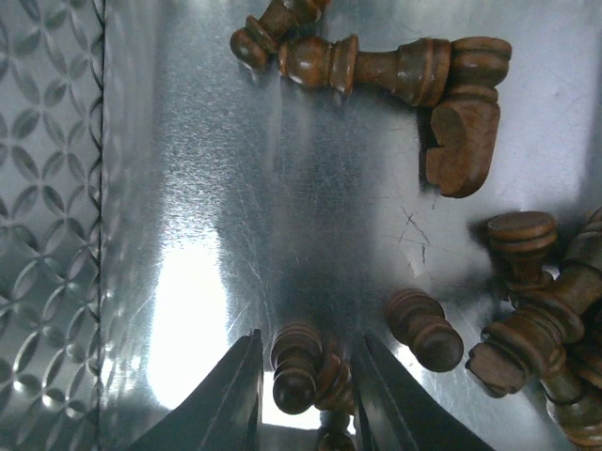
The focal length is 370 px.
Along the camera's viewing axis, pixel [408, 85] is 9.2 centimeters out.
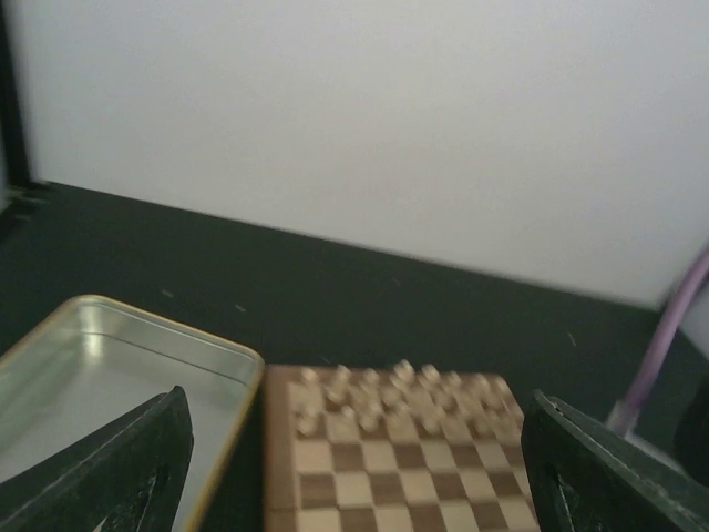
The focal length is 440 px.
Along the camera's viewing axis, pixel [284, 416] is 39.7 centimeters out.
